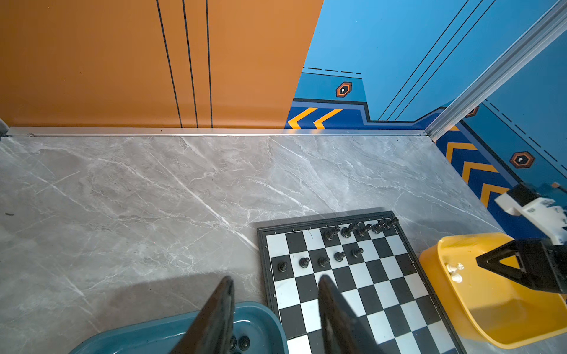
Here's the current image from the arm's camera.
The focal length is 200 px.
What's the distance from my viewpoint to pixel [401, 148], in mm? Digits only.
629
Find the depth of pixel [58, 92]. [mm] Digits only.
378
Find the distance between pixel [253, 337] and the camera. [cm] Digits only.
28.8
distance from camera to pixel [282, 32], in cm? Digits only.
38.5
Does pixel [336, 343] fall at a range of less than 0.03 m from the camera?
No
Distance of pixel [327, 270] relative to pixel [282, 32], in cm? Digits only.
42.4
